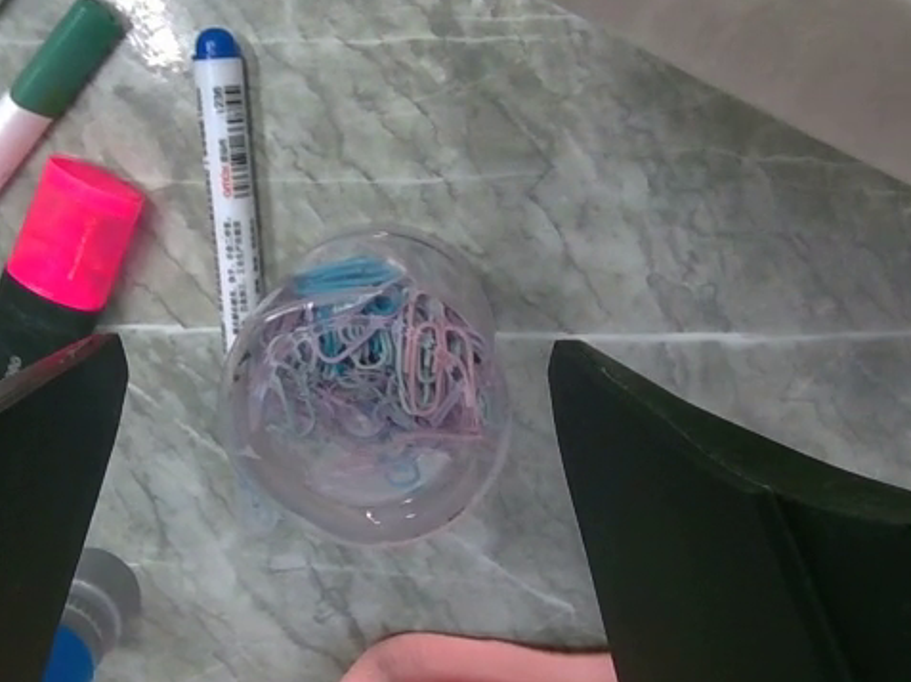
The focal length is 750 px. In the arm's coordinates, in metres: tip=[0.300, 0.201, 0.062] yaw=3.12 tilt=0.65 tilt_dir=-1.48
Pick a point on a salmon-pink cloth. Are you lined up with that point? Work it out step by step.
Salmon-pink cloth: at (413, 677)
Going straight down, the gripper lands at: (332, 352)
Error right in the picture ≈ 0.017 m
Error up in the picture ≈ -0.115 m
Picture right, in the arm's axes = (cos(yaw), sin(yaw)) = (cos(3.12), sin(3.12)) = (-1.000, 0.022)
Picture up, in the arm's axes = (-sin(yaw), cos(yaw)) = (-0.022, -1.000)
Move = error right * picture right + error up * picture up = 0.017 * (-1.000, 0.022) + (-0.115) * (-0.022, -1.000) = (-0.014, 0.115) m
Target = tip + move = (0.300, 0.201) + (-0.014, 0.115) = (0.286, 0.316) m
Length of the move = sqrt((-0.014)^2 + 0.115^2) = 0.116 m
Lined up (within 0.02 m)? 0.116 >= 0.02, so no
